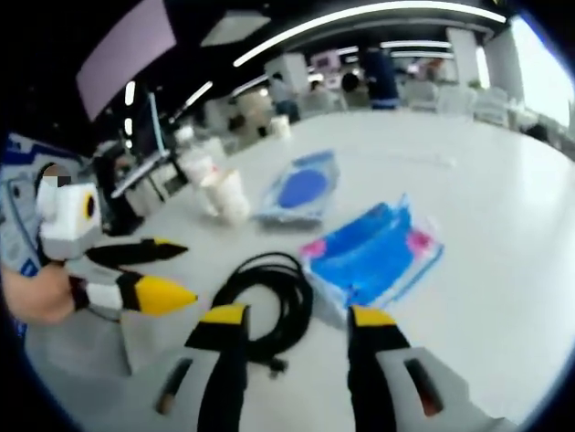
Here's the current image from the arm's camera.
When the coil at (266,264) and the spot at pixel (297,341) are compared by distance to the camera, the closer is the spot at pixel (297,341).
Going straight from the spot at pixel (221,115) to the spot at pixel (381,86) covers 4105 millimetres.
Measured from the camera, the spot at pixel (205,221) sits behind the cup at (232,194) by 74 millimetres.
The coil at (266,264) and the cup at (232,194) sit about 126 millimetres from each other.
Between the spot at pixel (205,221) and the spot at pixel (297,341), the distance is 294 millimetres.
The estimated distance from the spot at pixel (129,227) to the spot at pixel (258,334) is 599 millimetres.
